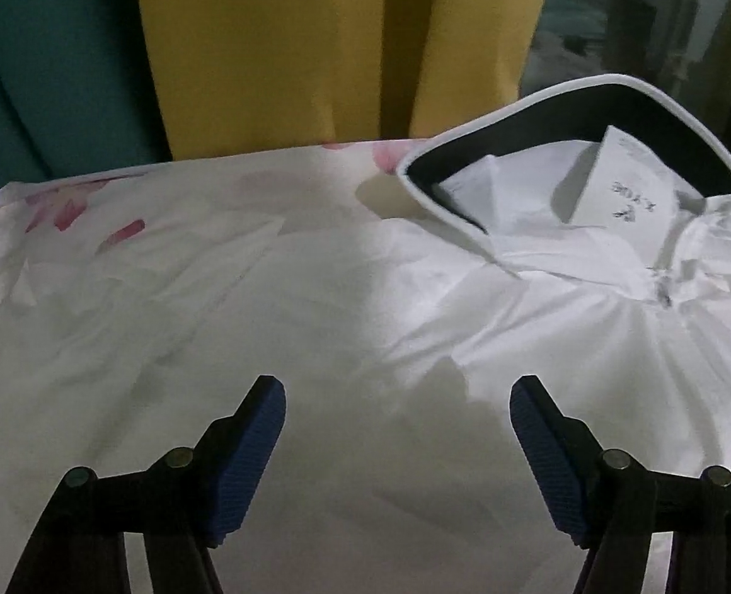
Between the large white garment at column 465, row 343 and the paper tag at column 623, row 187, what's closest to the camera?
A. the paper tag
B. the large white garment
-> B
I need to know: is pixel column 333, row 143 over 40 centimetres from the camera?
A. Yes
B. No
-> B
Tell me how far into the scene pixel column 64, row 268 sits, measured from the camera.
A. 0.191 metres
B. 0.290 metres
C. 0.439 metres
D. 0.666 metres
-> A
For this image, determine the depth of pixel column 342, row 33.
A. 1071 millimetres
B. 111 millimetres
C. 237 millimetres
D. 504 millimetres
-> C
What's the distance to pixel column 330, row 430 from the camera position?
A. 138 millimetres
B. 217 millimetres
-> A
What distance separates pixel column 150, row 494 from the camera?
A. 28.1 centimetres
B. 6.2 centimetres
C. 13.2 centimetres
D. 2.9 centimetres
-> B
